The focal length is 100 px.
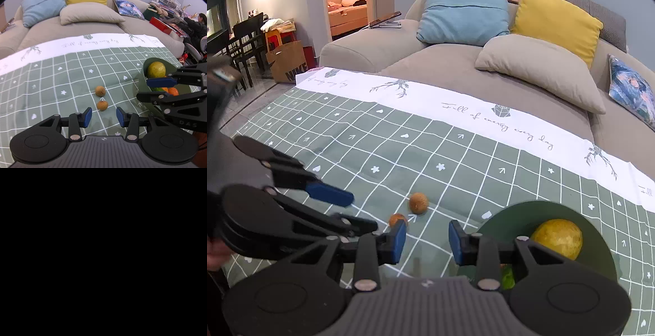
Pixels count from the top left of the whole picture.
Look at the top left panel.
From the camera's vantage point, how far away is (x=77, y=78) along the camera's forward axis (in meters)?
0.277

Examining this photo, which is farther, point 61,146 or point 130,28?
point 130,28

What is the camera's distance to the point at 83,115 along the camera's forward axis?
0.356 ft

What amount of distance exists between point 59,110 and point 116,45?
0.369 metres

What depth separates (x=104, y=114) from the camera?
0.752 ft

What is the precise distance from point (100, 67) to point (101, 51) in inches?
3.87

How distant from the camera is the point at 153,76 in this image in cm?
25.3

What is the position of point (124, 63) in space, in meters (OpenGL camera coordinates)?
(0.078, 0.087, -0.350)

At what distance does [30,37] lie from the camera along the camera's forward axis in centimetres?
41.1

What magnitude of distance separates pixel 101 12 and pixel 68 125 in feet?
2.294

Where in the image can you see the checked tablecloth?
(51,80)

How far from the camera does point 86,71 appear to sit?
299mm

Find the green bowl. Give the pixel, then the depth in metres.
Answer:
(143, 82), 0.214 metres

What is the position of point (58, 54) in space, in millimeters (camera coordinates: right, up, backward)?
(-177, 123, -335)

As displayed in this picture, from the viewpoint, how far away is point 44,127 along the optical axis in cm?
6.3

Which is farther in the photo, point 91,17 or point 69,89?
point 91,17

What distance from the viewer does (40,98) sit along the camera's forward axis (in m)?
0.223

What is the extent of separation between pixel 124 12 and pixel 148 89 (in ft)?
3.148

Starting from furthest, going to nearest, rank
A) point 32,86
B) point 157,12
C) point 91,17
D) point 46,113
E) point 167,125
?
point 157,12 → point 91,17 → point 32,86 → point 46,113 → point 167,125
